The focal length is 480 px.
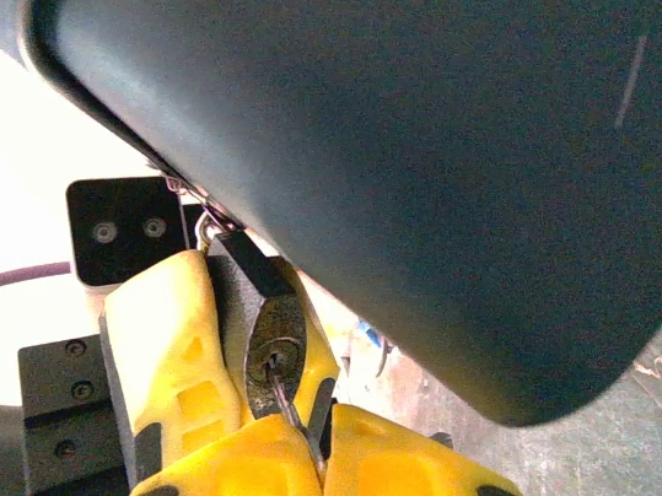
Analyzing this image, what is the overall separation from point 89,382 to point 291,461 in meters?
0.111

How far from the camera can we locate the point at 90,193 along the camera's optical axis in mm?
176

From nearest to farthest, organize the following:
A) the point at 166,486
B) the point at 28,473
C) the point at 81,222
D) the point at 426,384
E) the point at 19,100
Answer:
1. the point at 166,486
2. the point at 28,473
3. the point at 81,222
4. the point at 426,384
5. the point at 19,100

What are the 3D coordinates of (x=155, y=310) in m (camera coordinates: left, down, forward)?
(0.038, 0.014, 0.104)

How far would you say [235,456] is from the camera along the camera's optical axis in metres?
0.071

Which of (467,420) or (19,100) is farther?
(19,100)

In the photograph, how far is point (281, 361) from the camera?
0.317ft

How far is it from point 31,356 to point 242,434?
0.356ft

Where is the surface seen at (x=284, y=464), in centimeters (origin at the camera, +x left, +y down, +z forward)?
(0.7, 3.2, 7.0)

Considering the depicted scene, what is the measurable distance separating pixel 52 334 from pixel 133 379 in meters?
0.652

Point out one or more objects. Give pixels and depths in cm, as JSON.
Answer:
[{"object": "padlock", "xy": [275, 348], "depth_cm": 9.5}, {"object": "thin key", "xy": [296, 421], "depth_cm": 8.4}]

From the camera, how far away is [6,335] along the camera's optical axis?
2.108 ft

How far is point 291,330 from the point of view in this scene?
0.094 meters

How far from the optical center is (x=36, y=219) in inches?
24.17

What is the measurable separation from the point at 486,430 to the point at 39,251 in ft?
1.985

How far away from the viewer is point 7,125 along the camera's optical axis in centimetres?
58.6

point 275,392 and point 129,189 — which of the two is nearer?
point 275,392

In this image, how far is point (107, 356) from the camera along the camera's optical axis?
0.400 feet
